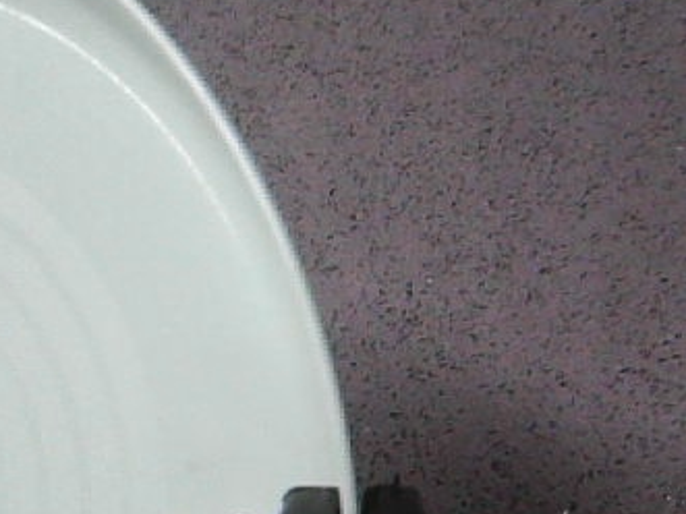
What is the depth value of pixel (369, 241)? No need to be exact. 16in
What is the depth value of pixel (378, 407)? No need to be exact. 15in
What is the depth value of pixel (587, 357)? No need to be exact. 14in
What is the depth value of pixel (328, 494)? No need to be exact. 4in
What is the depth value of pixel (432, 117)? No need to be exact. 17in
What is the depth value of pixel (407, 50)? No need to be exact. 18in
